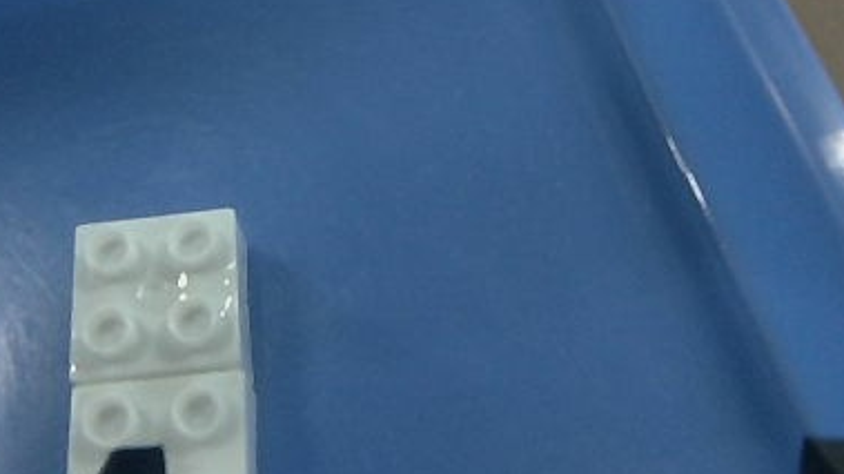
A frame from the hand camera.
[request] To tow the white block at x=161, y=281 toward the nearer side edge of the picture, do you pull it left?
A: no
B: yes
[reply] B
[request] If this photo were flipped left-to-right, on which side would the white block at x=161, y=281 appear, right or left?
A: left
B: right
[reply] B
